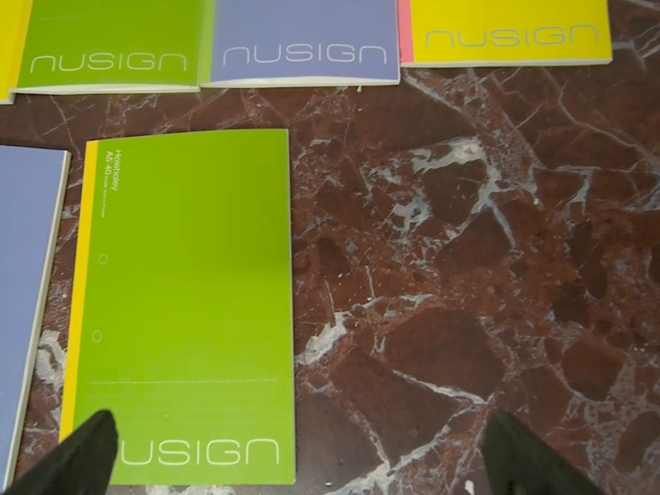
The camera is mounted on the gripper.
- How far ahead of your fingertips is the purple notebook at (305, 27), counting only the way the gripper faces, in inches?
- The purple notebook at (305, 27) is 9.6 inches ahead.
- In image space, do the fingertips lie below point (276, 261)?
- Yes.
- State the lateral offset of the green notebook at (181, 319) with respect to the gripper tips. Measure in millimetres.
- Just about 80 millimetres left.
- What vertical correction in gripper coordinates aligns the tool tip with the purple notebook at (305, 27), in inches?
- Move the gripper 3.2 inches up.
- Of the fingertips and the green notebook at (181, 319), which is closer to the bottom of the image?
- The fingertips are nearer the bottom of the image than the green notebook at (181, 319).
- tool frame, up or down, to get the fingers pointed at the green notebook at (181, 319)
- It's down.
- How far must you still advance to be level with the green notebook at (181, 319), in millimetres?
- Approximately 127 millimetres.
